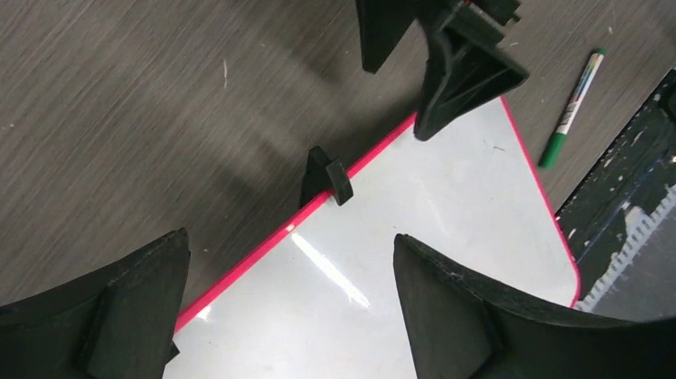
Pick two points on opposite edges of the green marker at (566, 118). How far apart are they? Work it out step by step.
True size ≈ 14.1 cm
Endpoints: (544, 168), (599, 49)
Size in the image = √((599 − 544)² + (168 − 49)²) = 131 px
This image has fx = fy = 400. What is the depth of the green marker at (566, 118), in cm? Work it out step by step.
Distance = focal length × true size / size in the image = 400 × 14.1 / 131 = 43.1 cm
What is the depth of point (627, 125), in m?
0.455
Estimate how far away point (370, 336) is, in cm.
28.2
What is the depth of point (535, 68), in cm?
41.3
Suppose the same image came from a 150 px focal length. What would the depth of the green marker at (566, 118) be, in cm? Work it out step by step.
Distance = focal length × true size / size in the image = 150 × 14.1 / 131 = 16.1 cm
